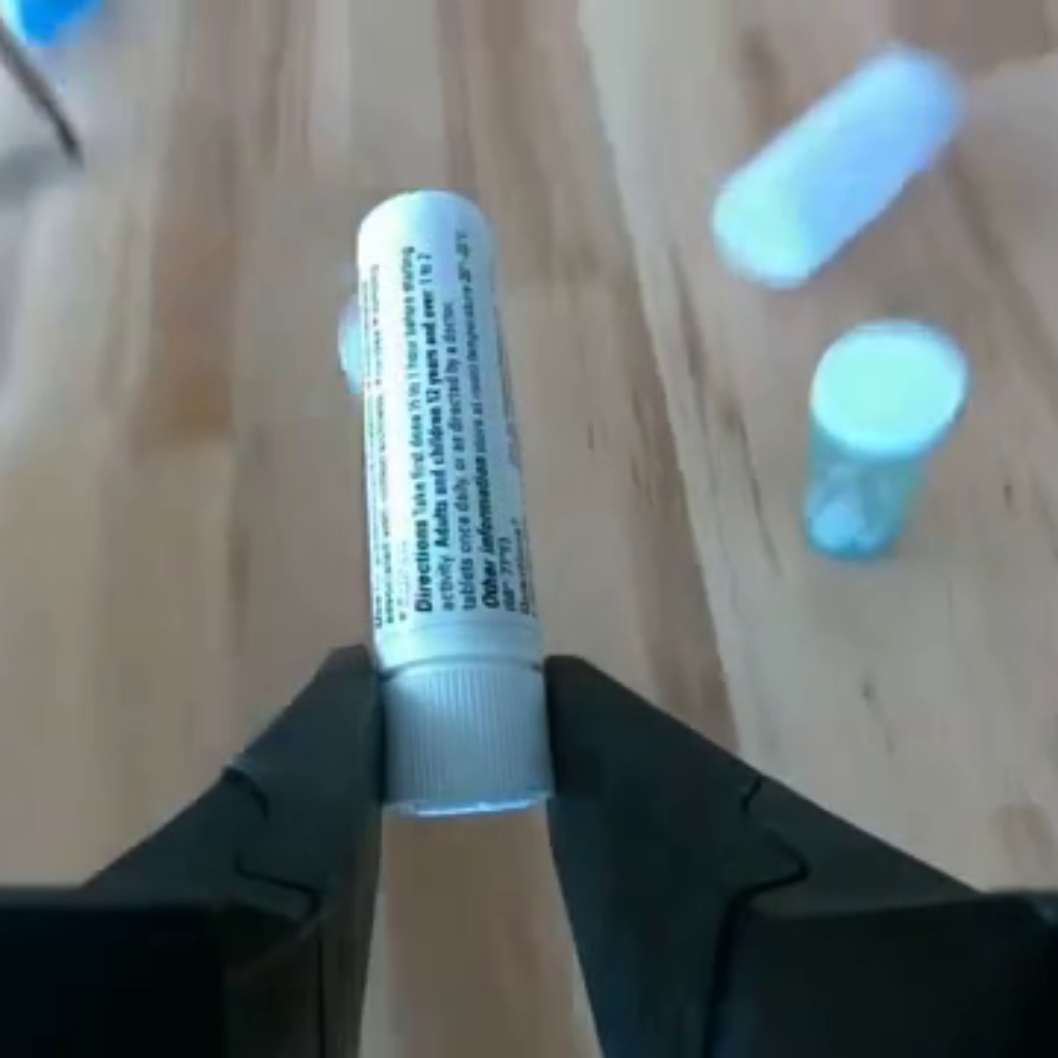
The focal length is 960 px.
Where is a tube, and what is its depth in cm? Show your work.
Pixel: (445, 442)
Edge pixels: (366, 509), (521, 496)
Apparent size = √((521 − 366)² + (509 − 496)²) = 156 px
Actual size ≈ 1.8 cm
Distance = focal length × actual size / apparent size = 960 × 1.8 / 156 = 11.1 cm
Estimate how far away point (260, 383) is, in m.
0.308
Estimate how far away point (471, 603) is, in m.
0.103
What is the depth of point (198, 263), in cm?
34.2
